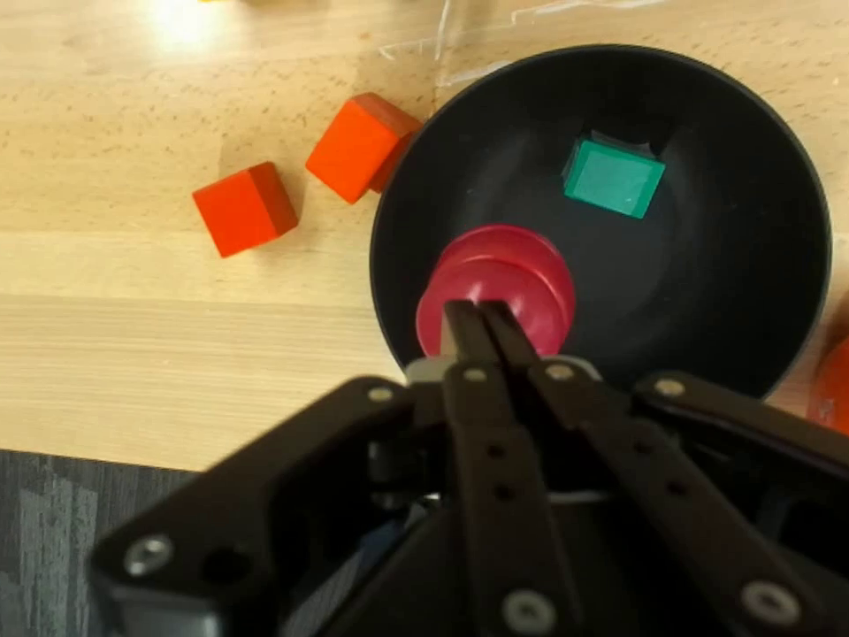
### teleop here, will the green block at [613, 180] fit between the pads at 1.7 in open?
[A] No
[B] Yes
[B]

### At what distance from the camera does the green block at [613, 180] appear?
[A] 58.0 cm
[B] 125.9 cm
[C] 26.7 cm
[C]

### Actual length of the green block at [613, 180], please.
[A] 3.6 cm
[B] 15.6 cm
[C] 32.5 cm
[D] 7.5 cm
[A]

